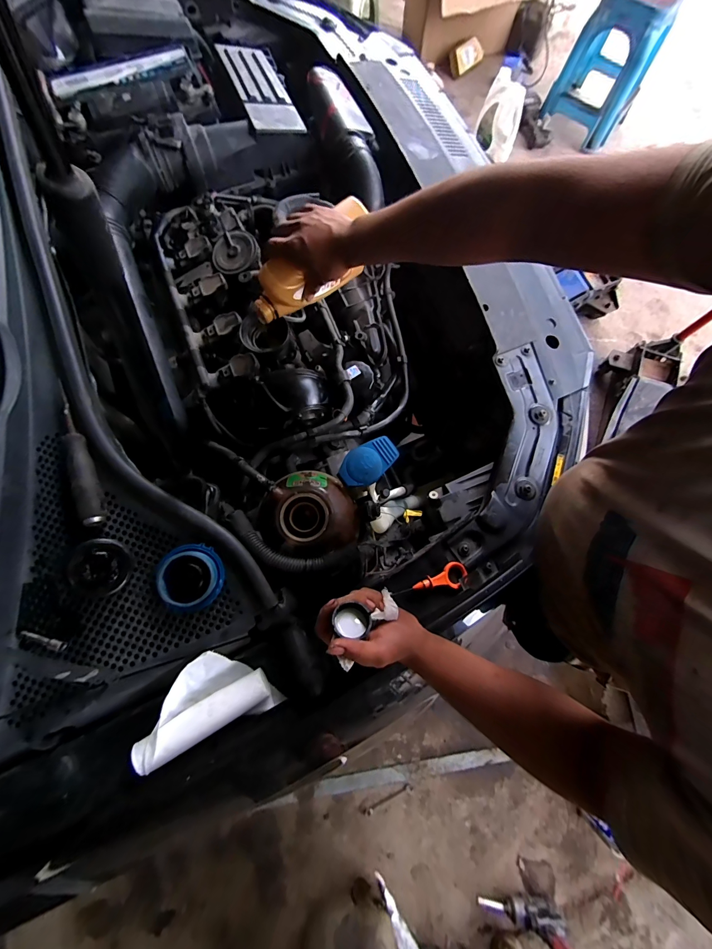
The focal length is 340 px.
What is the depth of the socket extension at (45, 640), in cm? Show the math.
Opposite edges: (19, 634), (65, 648)
Real size ~ 5.5 cm
Size in pixels = sqrt((65 - 19)**2 + (648 - 634)**2) = 48 px
Depth = focal length * real size / size in pixels = 340 * 5.5 / 48 = 39.0 cm
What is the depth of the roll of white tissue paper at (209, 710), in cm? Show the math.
Opposite edges: (132, 768), (278, 690)
Real size ~ 20.9 cm
Size in pixels = sqrt((278 - 132)**2 + (768 - 690)**2) = 166 px
Depth = focal length * real size / size in pixels = 340 * 20.9 / 166 = 42.8 cm
